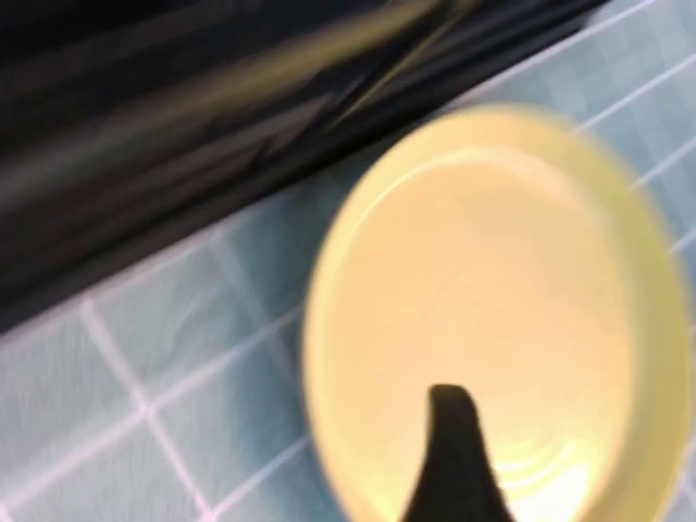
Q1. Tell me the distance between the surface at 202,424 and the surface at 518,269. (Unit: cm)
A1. approx 16.6 cm

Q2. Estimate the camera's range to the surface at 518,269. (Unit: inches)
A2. Roughly 12.7 in from the viewpoint.

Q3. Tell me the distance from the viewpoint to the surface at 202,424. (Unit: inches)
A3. The surface at 202,424 sits about 9.9 in away.

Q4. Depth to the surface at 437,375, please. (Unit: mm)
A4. Its depth is about 293 mm.

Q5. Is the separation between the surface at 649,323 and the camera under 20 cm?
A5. No.

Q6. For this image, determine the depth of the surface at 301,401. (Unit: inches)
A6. Roughly 10.7 in from the viewpoint.

